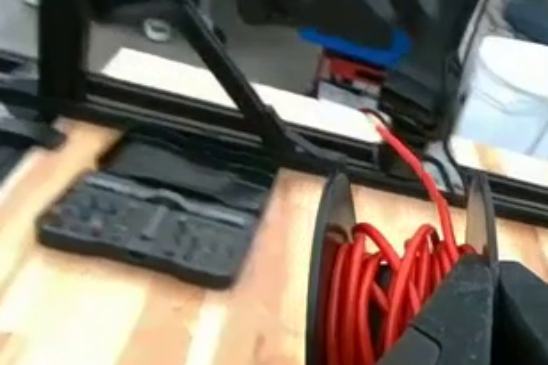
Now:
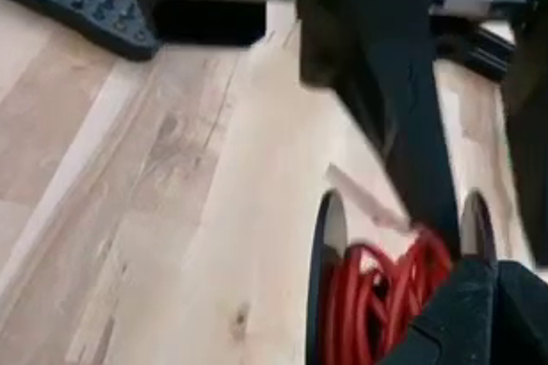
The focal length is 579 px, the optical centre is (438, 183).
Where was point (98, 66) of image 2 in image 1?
[192, 303]
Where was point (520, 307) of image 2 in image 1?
on the gripper
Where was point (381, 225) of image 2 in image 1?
out of view
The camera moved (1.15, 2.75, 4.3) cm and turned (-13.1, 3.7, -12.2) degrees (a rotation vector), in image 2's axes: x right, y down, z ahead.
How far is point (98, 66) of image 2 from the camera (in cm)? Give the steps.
Same point in image 1: (192, 303)
Lens distortion: small
Corrected for the turn = (192, 303) rotated by (13.1, -3.7, 12.2) degrees = (143, 112)
Shift in y = 112 - 66 = 46 px
Pixels from centre = 112 - 183 = -71 px
Depth = (focal length * move down - pixels from centre * move ahead) / shift = (579 * 2.75 - (-71) * 4.3) / 46 = (1592.25 - (-305.3)) / 46 = 1897.55 / 46 = 41.3 cm
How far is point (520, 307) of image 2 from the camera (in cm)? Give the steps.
Same point in image 1: it moves with the camera, so can't triangulate
Depth ~ 8.3 cm
